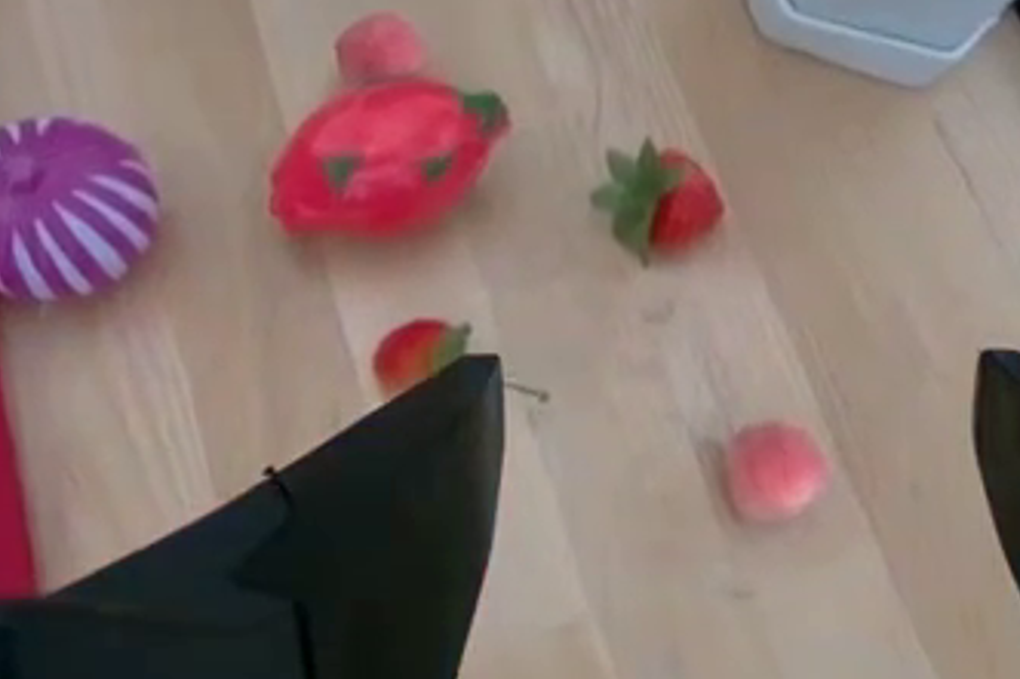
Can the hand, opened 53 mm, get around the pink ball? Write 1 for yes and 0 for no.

1

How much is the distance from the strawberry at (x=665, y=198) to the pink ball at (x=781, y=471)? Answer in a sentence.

A straight line from the strawberry to the pink ball would be 94 mm long.

